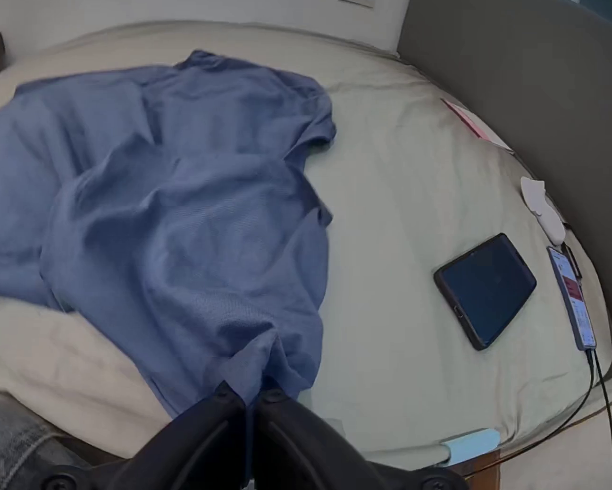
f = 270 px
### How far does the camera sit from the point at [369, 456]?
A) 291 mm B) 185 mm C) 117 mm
C

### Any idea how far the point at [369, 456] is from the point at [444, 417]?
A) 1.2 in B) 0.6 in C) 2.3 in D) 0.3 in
C

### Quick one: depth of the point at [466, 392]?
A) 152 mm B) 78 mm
A

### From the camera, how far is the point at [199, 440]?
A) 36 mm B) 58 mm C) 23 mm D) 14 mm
B

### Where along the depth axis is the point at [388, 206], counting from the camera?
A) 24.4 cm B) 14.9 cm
A

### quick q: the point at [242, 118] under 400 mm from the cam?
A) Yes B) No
A

